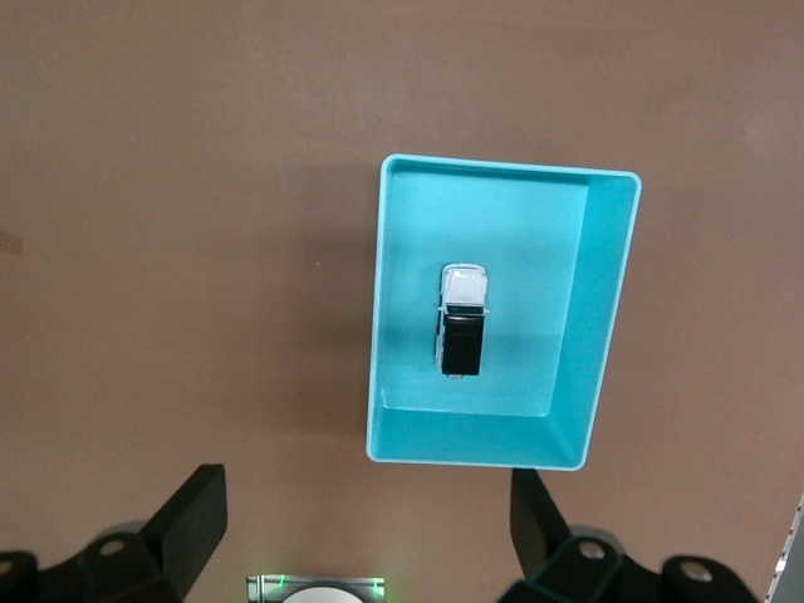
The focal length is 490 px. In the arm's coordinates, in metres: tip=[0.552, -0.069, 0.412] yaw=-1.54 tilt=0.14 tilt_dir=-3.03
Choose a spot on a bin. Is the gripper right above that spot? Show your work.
Bin: pixel (478, 440)
Going straight down, the gripper lands at: (387, 262)
Gap right in the image ~ 0.103 m
Gap up in the image ~ -0.203 m
Image right, in the arm's axes = (cos(yaw), sin(yaw)) = (cos(-1.54), sin(-1.54)) = (0.031, -1.000)
Image up, in the arm's axes = (-sin(yaw), cos(yaw)) = (1.000, 0.031)
Move = gap right * image right + gap up * image up = 0.103 * (0.031, -1.000) + (-0.203) * (1.000, 0.031) = (-0.200, -0.109) m
New position = tip + move = (0.552, -0.069) + (-0.200, -0.109) = (0.352, -0.178) m
Length of the move = sqrt((-0.200)**2 + (-0.109)**2) = 0.228 m
Lined up (within 0.02 m)? 0.228 >= 0.02, so no
